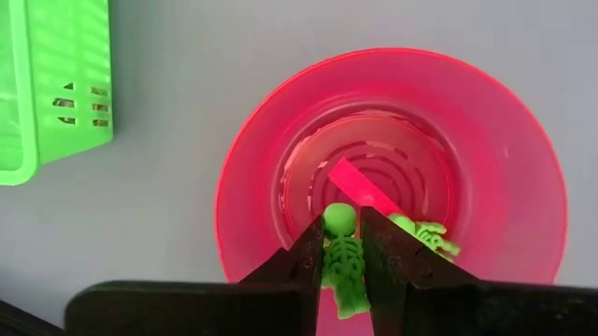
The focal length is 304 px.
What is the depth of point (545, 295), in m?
0.034
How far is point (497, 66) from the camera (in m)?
0.139
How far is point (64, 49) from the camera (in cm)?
11.2
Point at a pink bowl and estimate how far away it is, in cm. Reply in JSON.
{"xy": [505, 160], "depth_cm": 11.1}
